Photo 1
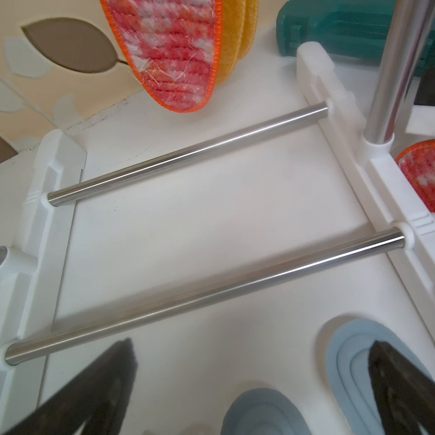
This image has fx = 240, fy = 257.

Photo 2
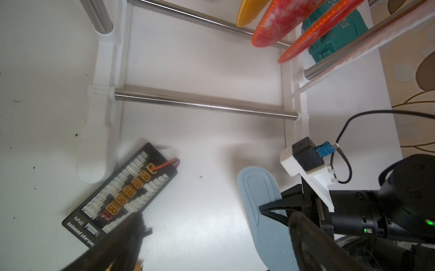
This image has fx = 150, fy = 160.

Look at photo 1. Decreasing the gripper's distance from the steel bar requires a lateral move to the left.
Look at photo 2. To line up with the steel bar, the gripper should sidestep left.
